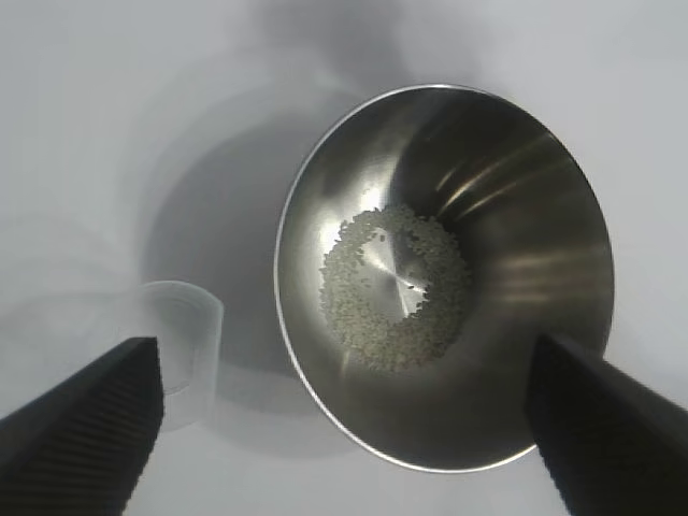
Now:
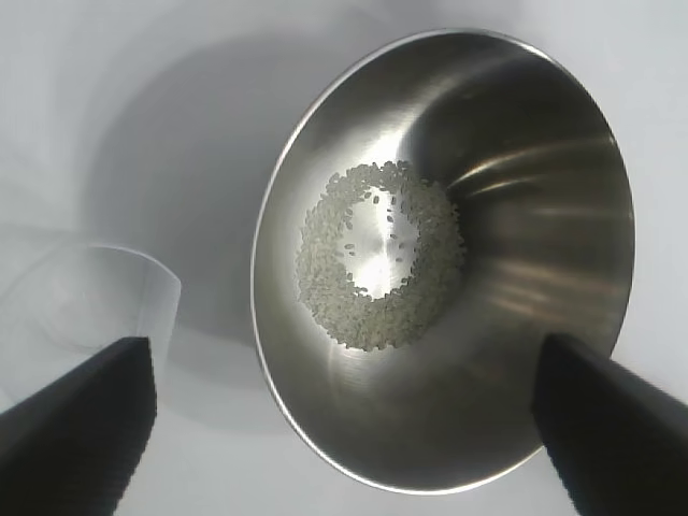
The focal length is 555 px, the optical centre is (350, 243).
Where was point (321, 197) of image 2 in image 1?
[335, 241]
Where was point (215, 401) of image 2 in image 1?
[267, 431]
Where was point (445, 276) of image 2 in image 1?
[455, 297]
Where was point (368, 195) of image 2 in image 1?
[374, 235]
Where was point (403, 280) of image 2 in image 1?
[418, 304]
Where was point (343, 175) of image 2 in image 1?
[351, 221]
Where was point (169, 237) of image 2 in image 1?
[213, 290]
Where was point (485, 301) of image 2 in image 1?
[493, 311]
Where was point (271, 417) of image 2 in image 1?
[319, 442]
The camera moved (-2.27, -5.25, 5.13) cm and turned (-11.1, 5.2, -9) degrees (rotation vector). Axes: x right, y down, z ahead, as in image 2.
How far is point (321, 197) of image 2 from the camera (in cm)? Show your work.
In image 1: (335, 241)
Lens distortion: small
With the camera's turn undone = (335, 241) rotated by (11.1, -5.2, 9) degrees = (293, 126)
Disparity in y = 126 - 197 = -71 px
Pixels from centre = 126 - 243 = -117 px
Depth = (focal length * move down - pixels from centre * move ahead) / disparity = (555 * (-5.25) - (-117) * 5.13) / (-71) = (-2913.75 - (-600.21)) / (-71) = -2313.54 / (-71) = 32.6 cm
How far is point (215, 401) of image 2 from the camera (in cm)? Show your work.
In image 1: (267, 431)
Lens distortion: small
With the camera's turn undone = (267, 431) rotated by (11.1, -5.2, 9) degrees = (200, 301)
Disparity in y = 301 - 401 = -100 px
Pixels from centre = 301 - 243 = 58 px
Depth = (focal length * move down - pixels from centre * move ahead) / disparity = (555 * (-5.25) - 58 * 5.13) / (-100) = (-2913.75 - 297.54) / (-100) = -3211.29 / (-100) = 32.1 cm
